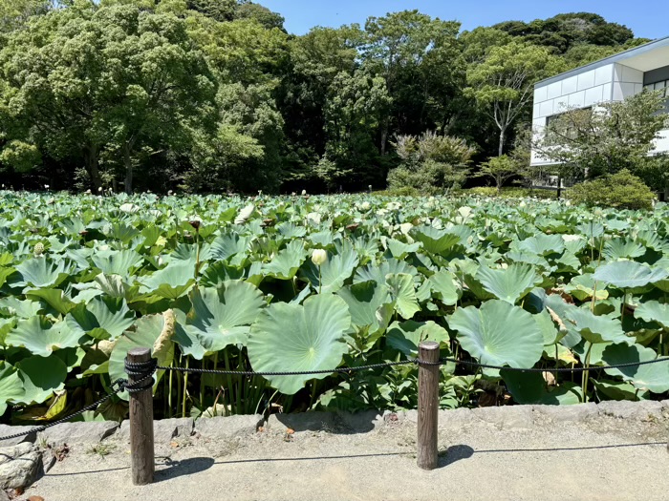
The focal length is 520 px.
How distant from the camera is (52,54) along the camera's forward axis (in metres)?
17.1

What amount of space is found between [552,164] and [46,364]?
24.0 metres

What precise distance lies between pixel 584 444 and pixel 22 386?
238 centimetres

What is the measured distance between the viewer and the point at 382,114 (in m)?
33.3

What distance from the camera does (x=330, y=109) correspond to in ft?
104

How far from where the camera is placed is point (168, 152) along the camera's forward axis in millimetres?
25906

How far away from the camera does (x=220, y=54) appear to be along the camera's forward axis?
27453 mm

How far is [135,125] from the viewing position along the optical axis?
683 inches

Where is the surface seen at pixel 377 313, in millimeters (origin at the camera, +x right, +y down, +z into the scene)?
(197, 286, 2361)

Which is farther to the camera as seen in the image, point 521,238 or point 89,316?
point 521,238

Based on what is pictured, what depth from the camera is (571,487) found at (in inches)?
72.9

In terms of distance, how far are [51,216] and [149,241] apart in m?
2.74

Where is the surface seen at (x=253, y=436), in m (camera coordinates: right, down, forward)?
(-0.34, 0.77, 2.16)

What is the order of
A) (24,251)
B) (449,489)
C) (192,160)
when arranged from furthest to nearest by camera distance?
1. (192,160)
2. (24,251)
3. (449,489)

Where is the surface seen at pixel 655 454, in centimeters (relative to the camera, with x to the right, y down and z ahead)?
(128, 82, 208)

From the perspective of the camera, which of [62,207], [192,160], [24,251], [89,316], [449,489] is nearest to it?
[449,489]

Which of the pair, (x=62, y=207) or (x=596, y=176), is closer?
(x=62, y=207)

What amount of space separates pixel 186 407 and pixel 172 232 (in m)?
2.67

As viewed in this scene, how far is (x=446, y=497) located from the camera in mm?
1793

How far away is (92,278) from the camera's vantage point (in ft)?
10.2

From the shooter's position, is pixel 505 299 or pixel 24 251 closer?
pixel 505 299

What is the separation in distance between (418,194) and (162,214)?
55.3ft

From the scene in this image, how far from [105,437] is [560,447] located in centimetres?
186
